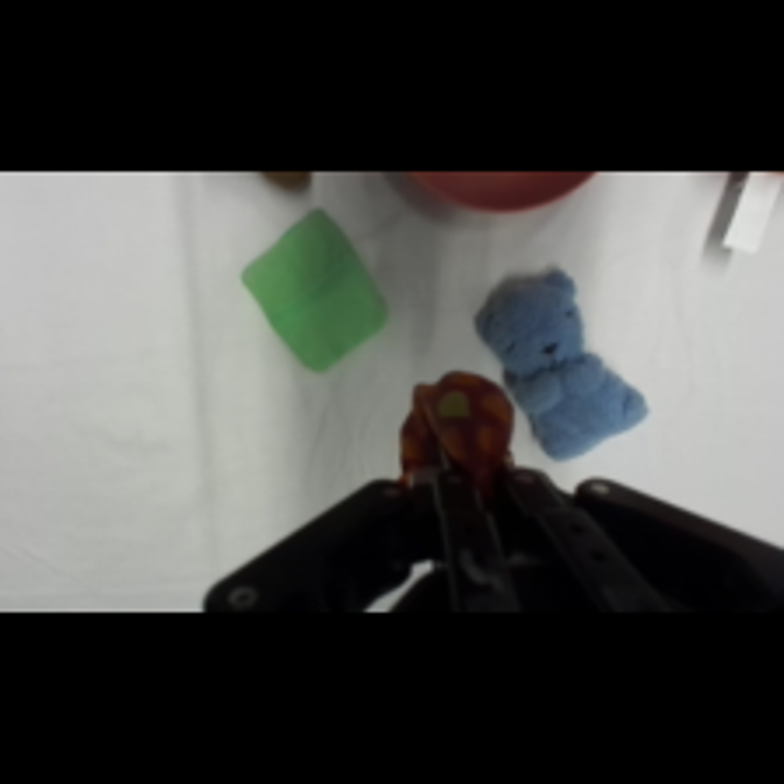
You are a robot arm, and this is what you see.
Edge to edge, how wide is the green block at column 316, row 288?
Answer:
3 inches
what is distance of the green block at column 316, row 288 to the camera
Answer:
12 inches
